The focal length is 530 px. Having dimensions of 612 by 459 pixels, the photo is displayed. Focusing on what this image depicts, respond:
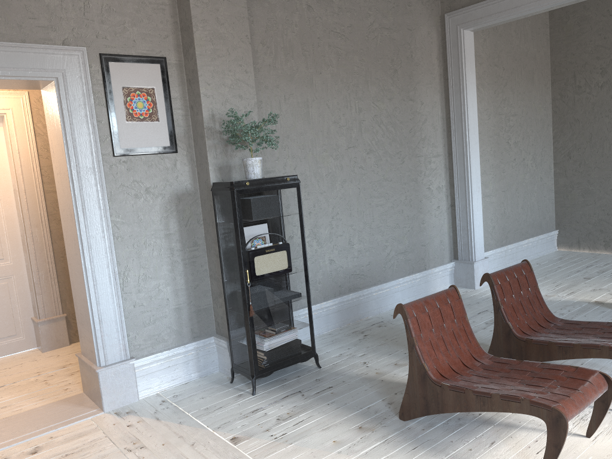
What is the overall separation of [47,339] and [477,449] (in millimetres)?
4075

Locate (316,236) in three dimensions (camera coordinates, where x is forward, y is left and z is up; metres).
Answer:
(4.73, 0.11, -0.07)

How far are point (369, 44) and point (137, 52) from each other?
2270 mm

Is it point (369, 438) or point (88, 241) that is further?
point (88, 241)

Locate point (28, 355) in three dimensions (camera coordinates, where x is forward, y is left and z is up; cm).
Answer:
(491, 278, -117)

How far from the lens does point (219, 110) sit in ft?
12.6

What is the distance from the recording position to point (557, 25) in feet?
23.2

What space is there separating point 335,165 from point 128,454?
9.44ft

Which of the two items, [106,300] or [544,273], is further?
[544,273]

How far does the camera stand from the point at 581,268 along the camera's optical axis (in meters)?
6.37

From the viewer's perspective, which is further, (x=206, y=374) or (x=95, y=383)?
(x=206, y=374)

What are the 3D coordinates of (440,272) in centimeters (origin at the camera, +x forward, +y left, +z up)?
(585, -123, -47)

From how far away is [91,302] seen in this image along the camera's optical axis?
11.5ft

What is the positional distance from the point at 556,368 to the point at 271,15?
336 centimetres

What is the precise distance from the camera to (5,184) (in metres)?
4.88

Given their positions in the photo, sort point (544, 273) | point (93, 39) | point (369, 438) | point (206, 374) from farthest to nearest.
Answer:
point (544, 273)
point (206, 374)
point (93, 39)
point (369, 438)

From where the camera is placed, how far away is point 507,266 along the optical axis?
6.73 m

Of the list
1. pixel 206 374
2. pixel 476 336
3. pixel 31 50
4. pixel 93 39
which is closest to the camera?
pixel 31 50

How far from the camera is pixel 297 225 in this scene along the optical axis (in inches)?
150

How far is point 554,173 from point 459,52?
9.15ft

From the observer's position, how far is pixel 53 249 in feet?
16.4

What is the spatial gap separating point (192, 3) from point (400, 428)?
10.1ft

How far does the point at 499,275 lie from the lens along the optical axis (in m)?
3.57
